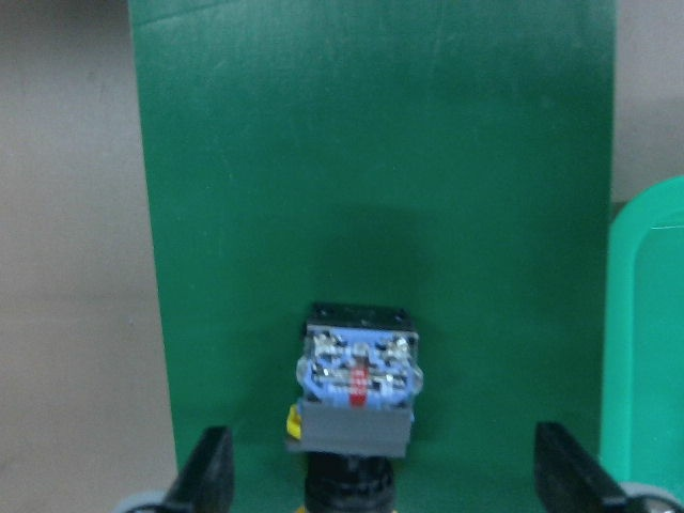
Q: Is point x=247, y=123 more in the foreground than point x=29, y=139? Answer yes or no.
A: Yes
Q: How far into the scene is point x=292, y=357, counting from the camera?
A: The depth is 165 millimeters.
Q: Which is nearer in depth, point x=445, y=357 or point x=94, y=273?
A: Going with point x=445, y=357.
Q: How much distance lies between point x=94, y=273 and point x=29, y=139, point to point?
A: Around 68 millimeters.
Q: The button near x=357, y=389 is how far from point x=384, y=136?
A: Roughly 77 millimeters in a straight line.
